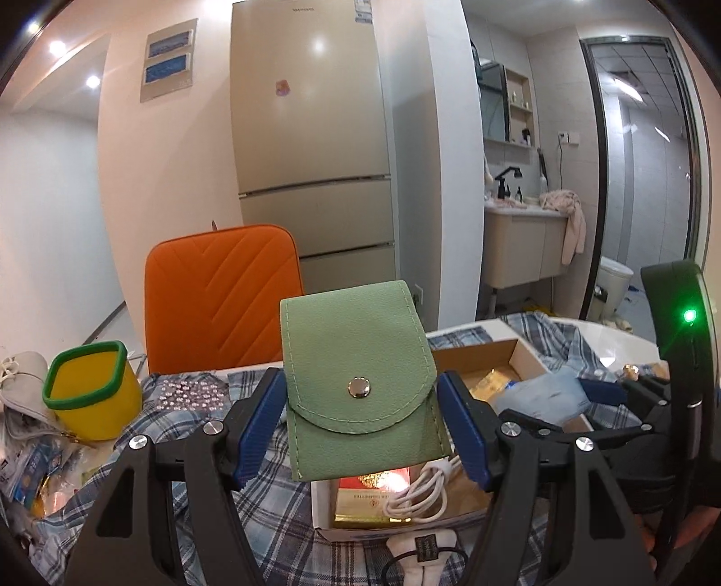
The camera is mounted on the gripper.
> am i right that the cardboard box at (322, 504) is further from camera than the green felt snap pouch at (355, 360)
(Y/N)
Y
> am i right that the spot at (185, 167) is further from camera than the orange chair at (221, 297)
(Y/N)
Y
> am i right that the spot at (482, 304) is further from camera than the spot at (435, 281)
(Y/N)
Y
